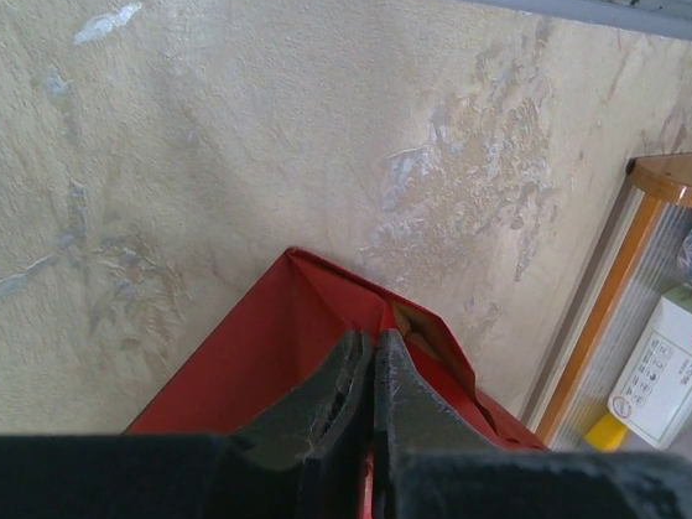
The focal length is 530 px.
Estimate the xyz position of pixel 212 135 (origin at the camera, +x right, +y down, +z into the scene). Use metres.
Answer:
(-0.034, -0.032, 0.143)

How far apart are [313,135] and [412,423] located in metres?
0.101

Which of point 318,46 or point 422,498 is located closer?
point 422,498

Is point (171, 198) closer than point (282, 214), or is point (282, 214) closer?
point (171, 198)

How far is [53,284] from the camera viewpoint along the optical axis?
0.141 meters

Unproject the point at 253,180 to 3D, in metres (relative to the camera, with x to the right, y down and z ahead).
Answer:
(-0.026, -0.023, 0.156)

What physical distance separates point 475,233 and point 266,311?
10.1 centimetres

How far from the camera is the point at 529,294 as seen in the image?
28.3cm

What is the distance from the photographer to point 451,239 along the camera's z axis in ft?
0.726

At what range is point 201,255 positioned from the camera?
0.159m

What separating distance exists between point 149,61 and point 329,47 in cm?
4.8

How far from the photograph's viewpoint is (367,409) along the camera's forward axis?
9.4 cm

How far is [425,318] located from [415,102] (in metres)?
0.071

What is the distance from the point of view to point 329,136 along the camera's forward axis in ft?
0.531

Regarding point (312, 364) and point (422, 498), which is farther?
point (312, 364)

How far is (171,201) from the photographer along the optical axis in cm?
14.6

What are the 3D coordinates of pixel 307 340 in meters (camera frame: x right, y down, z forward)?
(-0.012, 0.025, 0.169)

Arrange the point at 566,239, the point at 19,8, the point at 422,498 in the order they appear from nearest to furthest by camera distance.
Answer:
the point at 422,498 < the point at 19,8 < the point at 566,239

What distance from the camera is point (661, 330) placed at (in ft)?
1.177

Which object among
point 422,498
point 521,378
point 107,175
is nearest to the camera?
point 422,498

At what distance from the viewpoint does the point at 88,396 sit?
6.44 inches

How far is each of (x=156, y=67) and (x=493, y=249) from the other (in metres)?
0.166
